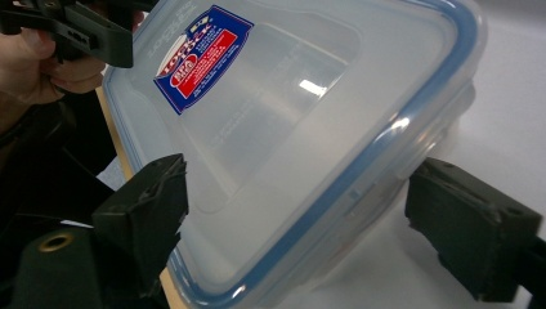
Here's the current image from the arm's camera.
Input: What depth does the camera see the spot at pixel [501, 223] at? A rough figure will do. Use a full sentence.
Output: Seen from the camera, the spot at pixel [501, 223] lies at a depth of 6 cm.
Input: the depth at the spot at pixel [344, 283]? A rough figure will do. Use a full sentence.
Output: The picture puts the spot at pixel [344, 283] at a depth of 13 cm.
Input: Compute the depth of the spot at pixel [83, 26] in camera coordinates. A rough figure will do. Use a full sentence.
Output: The spot at pixel [83, 26] is at a depth of 16 cm.
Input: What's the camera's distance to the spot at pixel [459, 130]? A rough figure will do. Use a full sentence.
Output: The distance from the camera to the spot at pixel [459, 130] is 13 cm.
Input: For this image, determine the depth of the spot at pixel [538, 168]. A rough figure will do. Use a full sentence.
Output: The spot at pixel [538, 168] lies at roughly 11 cm from the camera.
